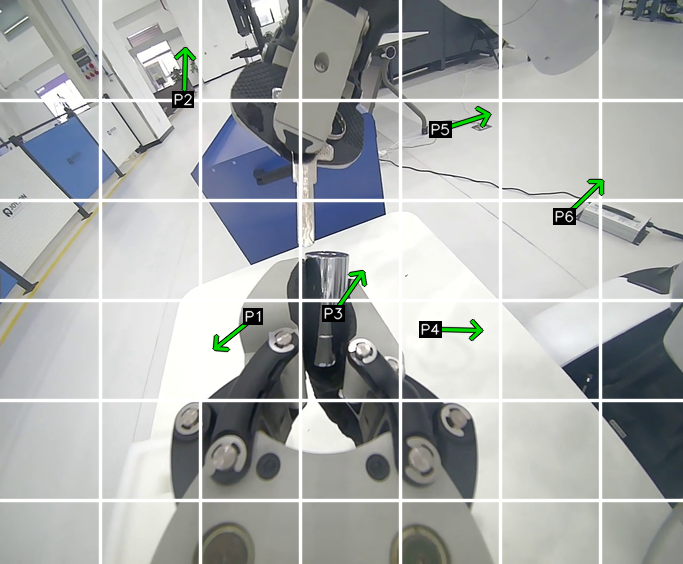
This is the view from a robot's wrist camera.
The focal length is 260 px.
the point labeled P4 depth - 37 centimetres.
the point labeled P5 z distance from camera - 227 centimetres.
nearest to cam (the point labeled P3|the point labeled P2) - The point labeled P3.
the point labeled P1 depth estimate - 49 centimetres.
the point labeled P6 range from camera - 135 centimetres.
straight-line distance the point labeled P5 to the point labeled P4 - 283 centimetres.
